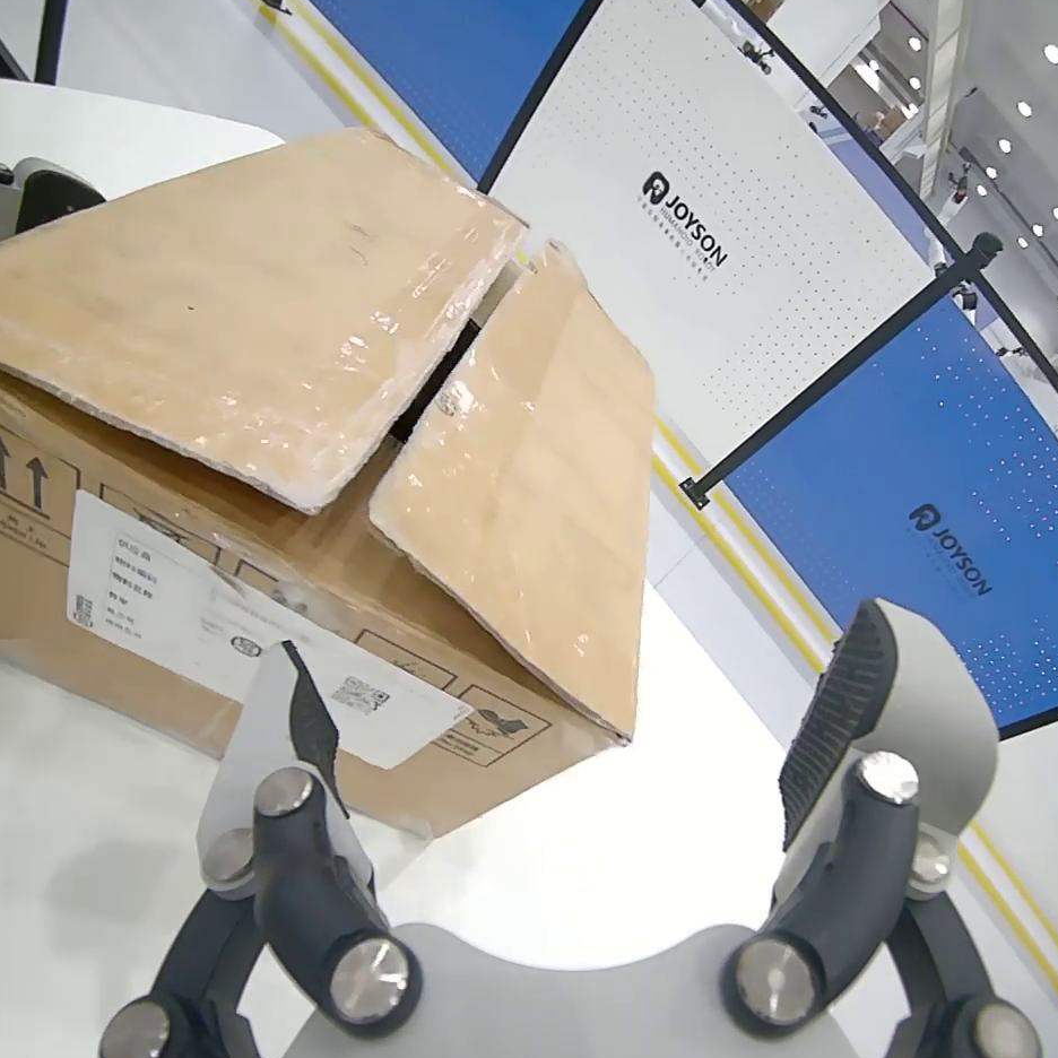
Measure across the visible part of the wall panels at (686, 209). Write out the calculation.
Physical span ≈ 141.2 cm
Edges: (564, 64), (823, 372)
Span in the image = √((823 - 564)² + (372 - 64)²) = 402 px
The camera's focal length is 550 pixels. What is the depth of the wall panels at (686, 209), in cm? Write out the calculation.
Distance = focal length × physical span / span in the image = 550 × 141.2 / 402 = 193.2 cm
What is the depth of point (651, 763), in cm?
43.5
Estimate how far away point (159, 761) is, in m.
0.248
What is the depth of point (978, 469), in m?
1.830
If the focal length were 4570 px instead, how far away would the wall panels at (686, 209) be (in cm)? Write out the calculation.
Distance = focal length × physical span / span in the image = 4570 × 141.2 / 402 = 1605.2 cm
